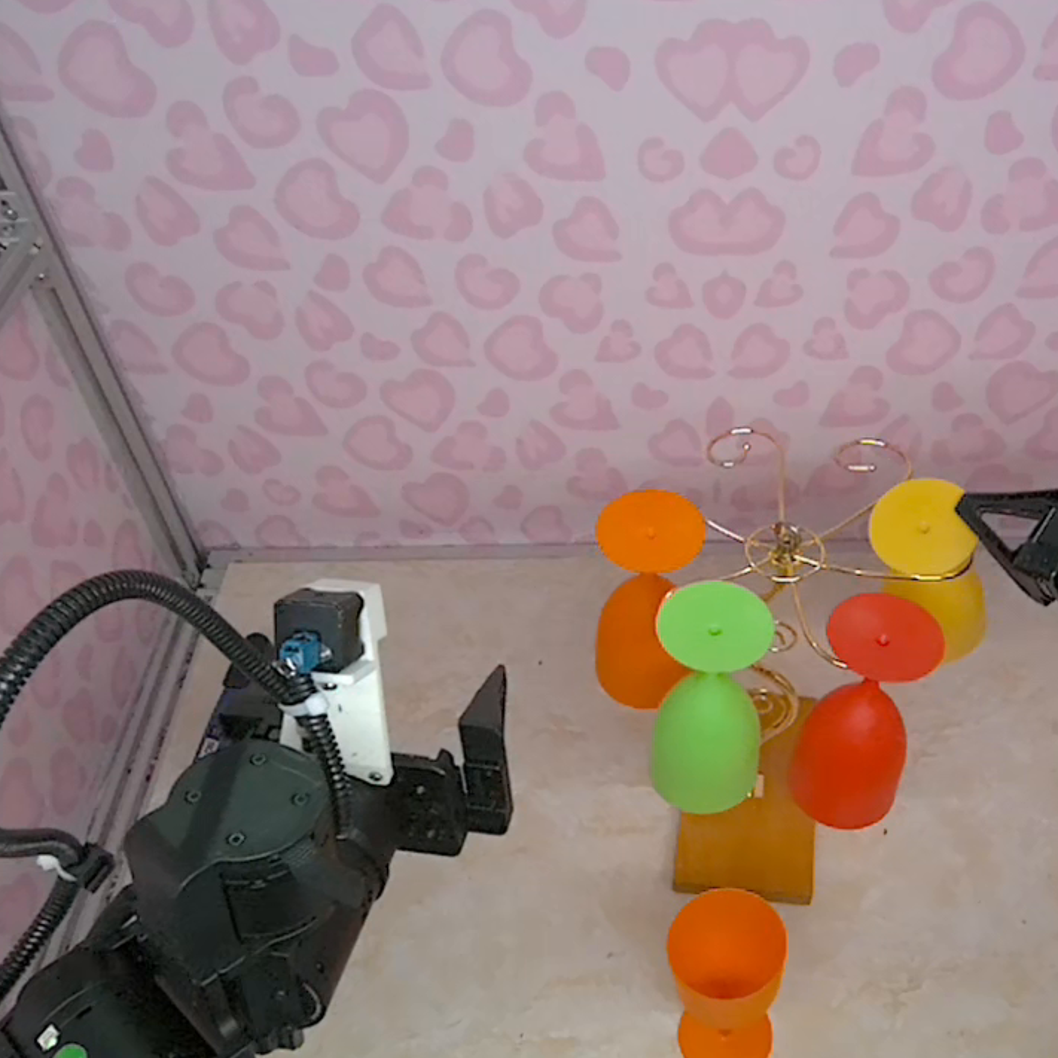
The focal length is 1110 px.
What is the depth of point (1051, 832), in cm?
100.7
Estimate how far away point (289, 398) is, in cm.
110.8
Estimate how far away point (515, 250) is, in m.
0.997
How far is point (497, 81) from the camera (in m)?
0.892
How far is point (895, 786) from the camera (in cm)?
80.8
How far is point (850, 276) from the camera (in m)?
1.020
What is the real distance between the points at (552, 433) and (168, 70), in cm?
45.2
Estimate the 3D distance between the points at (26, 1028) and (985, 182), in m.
0.924
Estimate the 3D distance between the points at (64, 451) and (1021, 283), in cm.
90.1
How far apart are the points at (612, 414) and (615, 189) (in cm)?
22.9
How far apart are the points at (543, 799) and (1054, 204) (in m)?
0.695
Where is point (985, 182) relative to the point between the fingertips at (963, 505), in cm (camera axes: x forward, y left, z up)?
18.9, -7.0, 30.2
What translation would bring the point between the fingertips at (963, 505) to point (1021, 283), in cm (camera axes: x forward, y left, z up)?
25.5, -12.2, 23.6
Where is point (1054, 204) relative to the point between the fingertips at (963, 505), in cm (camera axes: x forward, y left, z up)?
20.0, -13.3, 28.7
